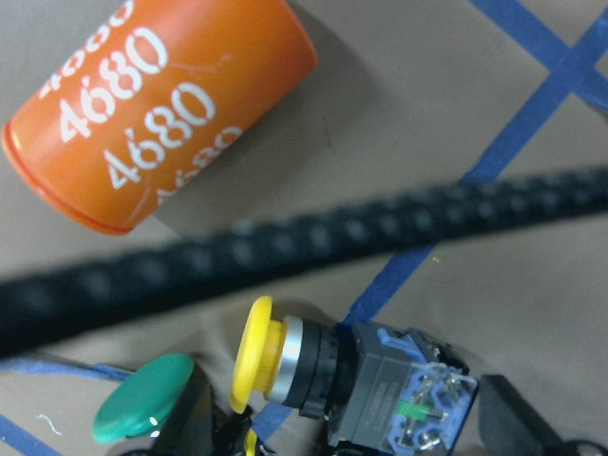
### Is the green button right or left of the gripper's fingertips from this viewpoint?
left

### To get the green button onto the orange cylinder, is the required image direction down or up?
up

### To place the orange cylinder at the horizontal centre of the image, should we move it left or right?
right

